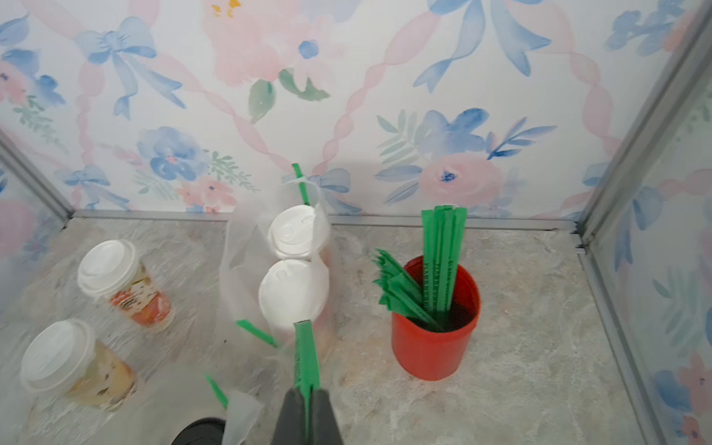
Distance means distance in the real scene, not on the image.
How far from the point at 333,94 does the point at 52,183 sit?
0.751 m

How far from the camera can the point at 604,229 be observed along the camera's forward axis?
0.689 metres

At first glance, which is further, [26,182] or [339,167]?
[26,182]

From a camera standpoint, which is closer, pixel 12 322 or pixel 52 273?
pixel 12 322

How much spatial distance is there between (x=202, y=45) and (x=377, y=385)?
0.560 m

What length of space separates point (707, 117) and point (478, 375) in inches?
16.59

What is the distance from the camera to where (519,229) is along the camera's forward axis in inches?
27.59

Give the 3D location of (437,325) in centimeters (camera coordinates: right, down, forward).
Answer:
(10.6, 12.9, 49.3)

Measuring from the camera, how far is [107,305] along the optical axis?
0.650 meters

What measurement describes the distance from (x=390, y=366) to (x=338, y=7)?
499 mm

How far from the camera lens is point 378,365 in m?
0.562

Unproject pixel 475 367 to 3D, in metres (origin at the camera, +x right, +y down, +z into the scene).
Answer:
(0.175, 0.202, 0.555)

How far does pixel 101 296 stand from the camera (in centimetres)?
47.9

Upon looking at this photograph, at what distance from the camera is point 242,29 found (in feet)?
1.630

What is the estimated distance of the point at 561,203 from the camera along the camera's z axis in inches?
27.44

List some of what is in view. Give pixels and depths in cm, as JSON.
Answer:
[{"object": "green straw", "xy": [306, 350], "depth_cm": 10.5}]

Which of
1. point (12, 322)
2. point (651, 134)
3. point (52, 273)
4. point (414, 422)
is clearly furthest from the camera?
point (52, 273)

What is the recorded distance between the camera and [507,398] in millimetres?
530
